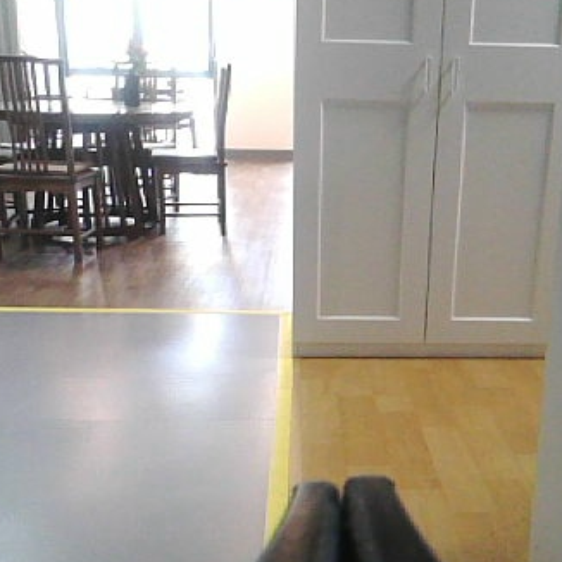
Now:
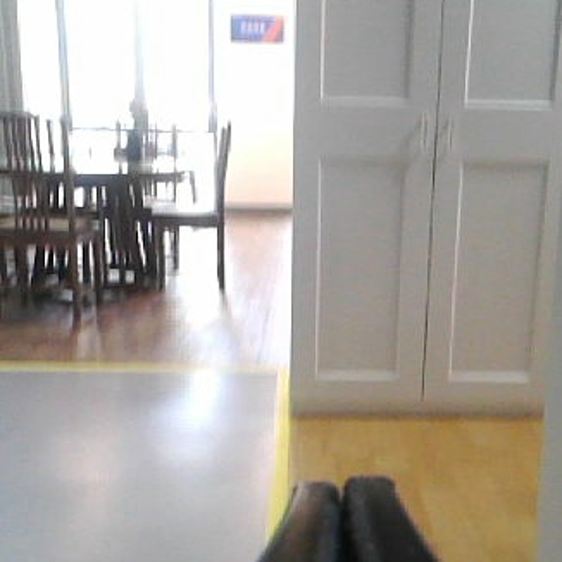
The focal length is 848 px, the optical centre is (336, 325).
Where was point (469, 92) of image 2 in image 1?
[474, 33]
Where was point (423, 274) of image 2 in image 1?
[425, 218]
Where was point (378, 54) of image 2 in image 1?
out of view
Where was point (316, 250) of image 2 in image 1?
[318, 193]
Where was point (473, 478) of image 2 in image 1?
[473, 419]
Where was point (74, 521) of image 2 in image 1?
[80, 460]
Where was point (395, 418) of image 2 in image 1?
[396, 361]
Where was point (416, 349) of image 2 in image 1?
[417, 293]
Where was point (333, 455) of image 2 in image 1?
[335, 395]
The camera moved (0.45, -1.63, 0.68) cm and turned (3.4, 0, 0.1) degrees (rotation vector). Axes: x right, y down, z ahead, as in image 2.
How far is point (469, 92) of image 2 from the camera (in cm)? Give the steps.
Same point in image 1: (474, 33)
Lens distortion: small
Without the rotation = (474, 33) rotated by (-3.4, 0, -0.1) degrees = (471, 88)
Parallax in y = 88 - 92 = -4 px, too small to triangulate
Depth ≈ 247.6 cm
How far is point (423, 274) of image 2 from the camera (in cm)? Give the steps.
Same point in image 1: (425, 218)
Lens distortion: small
Without the rotation = (425, 218) rotated by (-3.4, 0, -0.1) degrees = (424, 269)
Parallax in y = 269 - 274 = -5 px, too small to triangulate
Depth ≈ 260.6 cm
